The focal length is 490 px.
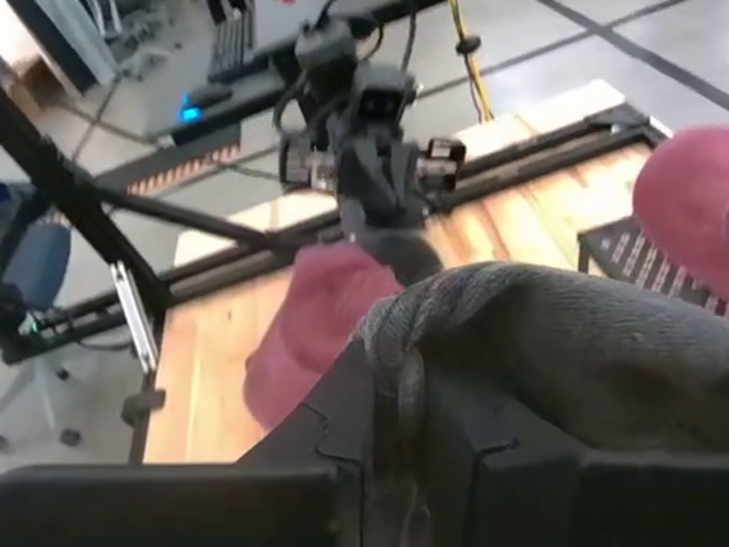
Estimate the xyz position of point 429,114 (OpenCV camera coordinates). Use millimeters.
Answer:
(336, -835, 2612)

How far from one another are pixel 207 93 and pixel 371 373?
3.693ft

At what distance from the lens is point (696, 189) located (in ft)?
1.205

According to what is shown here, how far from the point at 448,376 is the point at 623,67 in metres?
2.770

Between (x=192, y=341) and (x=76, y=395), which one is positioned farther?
(x=76, y=395)

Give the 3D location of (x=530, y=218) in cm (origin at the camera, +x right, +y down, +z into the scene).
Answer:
(21.5, -7.2, 65.0)

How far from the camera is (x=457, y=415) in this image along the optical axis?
0.071 meters

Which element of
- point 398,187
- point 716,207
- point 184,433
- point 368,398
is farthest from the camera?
point 184,433

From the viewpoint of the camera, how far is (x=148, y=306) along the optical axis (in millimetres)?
715

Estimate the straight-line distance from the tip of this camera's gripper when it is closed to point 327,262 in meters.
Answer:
0.391

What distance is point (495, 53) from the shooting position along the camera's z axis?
285.4 cm

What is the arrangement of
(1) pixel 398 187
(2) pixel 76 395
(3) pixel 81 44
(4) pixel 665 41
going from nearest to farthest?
(1) pixel 398 187 < (2) pixel 76 395 < (4) pixel 665 41 < (3) pixel 81 44

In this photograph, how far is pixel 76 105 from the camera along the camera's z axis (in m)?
4.583

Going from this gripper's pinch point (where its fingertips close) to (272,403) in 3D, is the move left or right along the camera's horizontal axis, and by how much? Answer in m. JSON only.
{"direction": "left", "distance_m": 0.099}

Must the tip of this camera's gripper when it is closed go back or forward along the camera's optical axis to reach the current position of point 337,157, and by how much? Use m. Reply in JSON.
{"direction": "forward", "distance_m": 0.357}

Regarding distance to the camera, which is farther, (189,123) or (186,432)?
(189,123)

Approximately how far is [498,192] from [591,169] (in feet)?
0.406

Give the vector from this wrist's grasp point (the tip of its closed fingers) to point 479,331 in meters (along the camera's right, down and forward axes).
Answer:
(0.018, -0.007, -0.008)

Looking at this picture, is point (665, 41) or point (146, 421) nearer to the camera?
point (146, 421)

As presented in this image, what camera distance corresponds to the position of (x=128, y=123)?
380.3 cm

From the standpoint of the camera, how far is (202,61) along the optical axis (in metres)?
1.249

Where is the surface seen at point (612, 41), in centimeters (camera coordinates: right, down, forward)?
(126.6, -118.4, 256.1)

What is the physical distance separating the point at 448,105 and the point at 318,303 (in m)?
2.366

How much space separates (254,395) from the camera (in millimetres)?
508

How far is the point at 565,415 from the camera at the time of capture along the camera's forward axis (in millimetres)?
103

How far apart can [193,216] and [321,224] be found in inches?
7.39

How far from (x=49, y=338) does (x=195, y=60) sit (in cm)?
86.5
